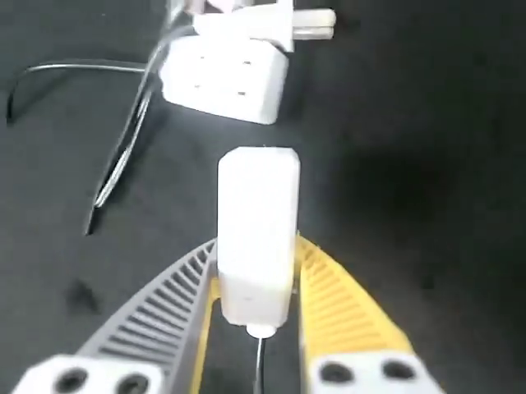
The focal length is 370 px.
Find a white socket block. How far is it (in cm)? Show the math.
Pixel: (258, 182)
Edges: (218, 239), (294, 243)
Size in the image = sqrt((294 - 218)**2 + (243 - 239)**2) = 76 px
True size ~ 2.3 cm
Depth = focal length * true size / size in the image = 370 * 2.3 / 76 = 11.2 cm
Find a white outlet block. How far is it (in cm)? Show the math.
Pixel: (228, 78)
Edges: (214, 114), (229, 39)
Size in the image = sqrt((229 - 214)**2 + (114 - 39)**2) = 76 px
True size ~ 3.0 cm
Depth = focal length * true size / size in the image = 370 * 3.0 / 76 = 14.6 cm
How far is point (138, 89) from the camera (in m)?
0.189
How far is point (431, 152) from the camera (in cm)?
13.9
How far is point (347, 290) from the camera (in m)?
0.103
